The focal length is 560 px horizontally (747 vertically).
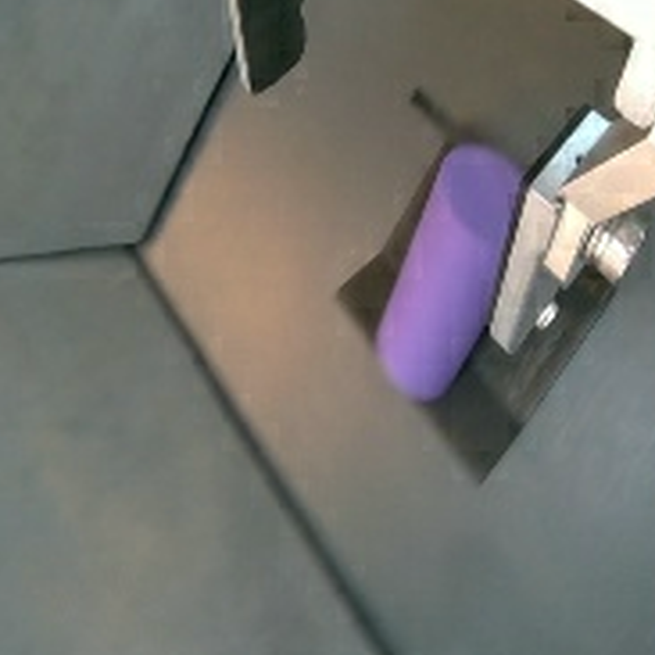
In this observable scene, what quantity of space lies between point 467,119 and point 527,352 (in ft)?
0.373

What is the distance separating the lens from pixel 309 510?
40.2 centimetres

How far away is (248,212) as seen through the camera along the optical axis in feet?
1.382

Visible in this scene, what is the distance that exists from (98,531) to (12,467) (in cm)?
7.3

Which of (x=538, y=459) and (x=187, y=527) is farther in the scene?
(x=187, y=527)

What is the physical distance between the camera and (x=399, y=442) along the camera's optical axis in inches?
14.46

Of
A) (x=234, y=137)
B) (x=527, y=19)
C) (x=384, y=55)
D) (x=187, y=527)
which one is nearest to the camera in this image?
(x=527, y=19)

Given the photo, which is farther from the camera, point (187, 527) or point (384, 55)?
point (187, 527)

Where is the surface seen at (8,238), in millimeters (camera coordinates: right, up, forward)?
(-259, 55, 462)

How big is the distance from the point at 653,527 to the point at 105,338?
38.7 cm

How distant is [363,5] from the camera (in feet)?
1.214

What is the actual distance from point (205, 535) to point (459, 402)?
188 millimetres

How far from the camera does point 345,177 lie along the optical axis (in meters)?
0.381

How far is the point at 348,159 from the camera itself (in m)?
0.379

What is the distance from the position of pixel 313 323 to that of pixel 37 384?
0.210 metres

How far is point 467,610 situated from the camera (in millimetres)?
348

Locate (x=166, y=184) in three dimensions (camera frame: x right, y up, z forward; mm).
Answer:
(-130, 87, 452)

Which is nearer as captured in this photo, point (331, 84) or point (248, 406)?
point (331, 84)

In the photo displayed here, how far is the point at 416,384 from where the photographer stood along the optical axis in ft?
1.008

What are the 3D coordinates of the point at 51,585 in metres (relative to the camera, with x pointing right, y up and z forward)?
(-0.177, -0.124, 0.375)

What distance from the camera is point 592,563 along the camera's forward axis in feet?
1.023

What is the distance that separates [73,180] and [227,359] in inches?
6.47

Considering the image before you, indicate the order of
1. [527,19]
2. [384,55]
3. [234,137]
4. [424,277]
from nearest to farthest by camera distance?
[424,277], [527,19], [384,55], [234,137]
